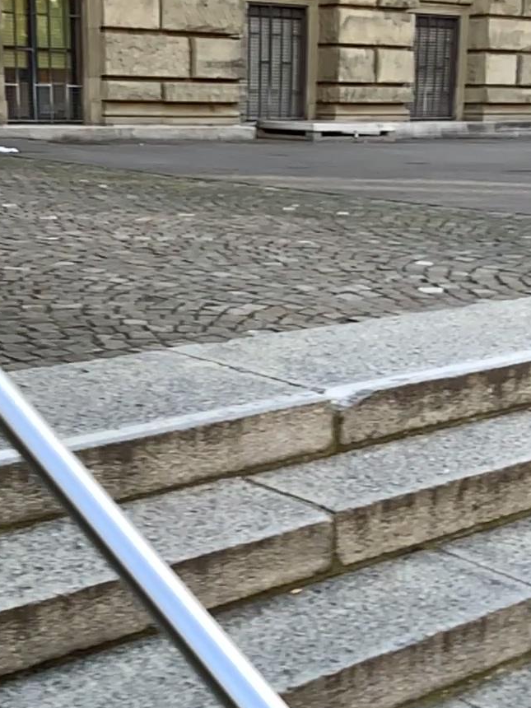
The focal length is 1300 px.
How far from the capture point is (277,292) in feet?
14.8

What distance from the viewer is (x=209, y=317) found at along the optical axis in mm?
4076

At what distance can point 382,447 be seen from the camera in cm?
325

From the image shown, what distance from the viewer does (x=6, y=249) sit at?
4.99 m

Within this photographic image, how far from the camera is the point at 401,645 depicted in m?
2.53

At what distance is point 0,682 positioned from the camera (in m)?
2.23

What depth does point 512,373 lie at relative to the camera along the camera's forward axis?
3.79 meters

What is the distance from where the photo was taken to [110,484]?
279 cm
